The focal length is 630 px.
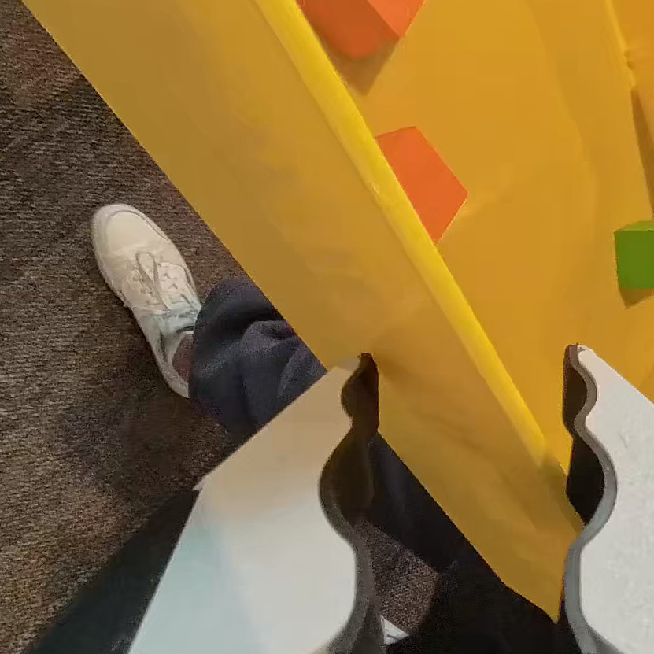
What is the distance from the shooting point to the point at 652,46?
0.854 feet

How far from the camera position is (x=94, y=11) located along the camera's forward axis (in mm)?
131

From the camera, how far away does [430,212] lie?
0.197 metres

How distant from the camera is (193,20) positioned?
0.110 m

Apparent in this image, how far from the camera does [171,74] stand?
12.6 cm

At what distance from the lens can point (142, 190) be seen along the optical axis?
3.551 feet

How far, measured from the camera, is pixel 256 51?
10.4cm

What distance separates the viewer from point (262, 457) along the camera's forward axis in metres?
0.102
